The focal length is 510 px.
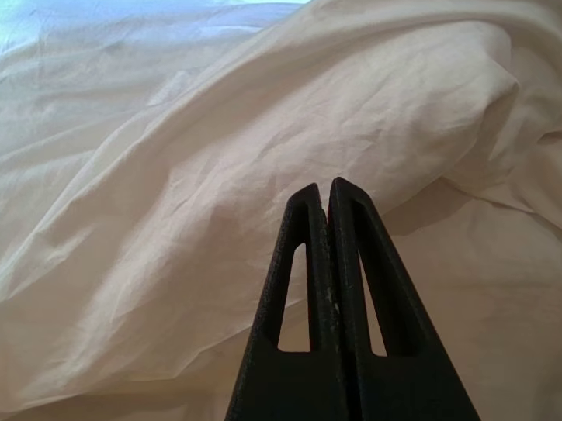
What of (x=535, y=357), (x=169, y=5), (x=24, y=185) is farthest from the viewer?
(x=169, y=5)

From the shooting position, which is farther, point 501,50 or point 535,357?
point 535,357

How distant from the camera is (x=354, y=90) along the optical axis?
0.240 metres

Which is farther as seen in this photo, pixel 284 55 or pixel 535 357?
pixel 535 357

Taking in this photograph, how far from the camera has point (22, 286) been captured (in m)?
0.291

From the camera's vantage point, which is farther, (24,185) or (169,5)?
(169,5)

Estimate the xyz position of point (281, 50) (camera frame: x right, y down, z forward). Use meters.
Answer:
(0.000, -0.078, 0.250)

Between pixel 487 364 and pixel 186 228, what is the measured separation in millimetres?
318

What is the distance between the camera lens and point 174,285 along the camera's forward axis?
0.265 meters

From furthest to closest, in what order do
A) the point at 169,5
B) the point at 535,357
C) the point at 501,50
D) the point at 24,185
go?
1. the point at 169,5
2. the point at 535,357
3. the point at 24,185
4. the point at 501,50

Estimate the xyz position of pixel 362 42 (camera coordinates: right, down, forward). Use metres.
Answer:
(0.040, -0.083, 0.253)

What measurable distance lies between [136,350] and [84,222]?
76 mm

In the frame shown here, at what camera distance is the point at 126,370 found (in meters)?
0.282

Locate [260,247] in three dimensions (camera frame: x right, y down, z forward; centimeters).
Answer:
(-1.1, 1.9, 25.7)

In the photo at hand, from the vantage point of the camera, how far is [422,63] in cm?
23.7

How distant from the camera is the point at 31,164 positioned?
0.360 meters

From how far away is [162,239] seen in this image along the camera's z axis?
26.0cm

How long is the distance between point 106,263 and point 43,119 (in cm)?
17.8

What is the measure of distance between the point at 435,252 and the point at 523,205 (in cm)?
7.9

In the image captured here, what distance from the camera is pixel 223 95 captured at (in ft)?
0.843

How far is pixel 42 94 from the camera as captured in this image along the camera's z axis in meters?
0.427

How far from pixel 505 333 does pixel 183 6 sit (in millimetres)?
482

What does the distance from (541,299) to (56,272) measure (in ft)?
1.165
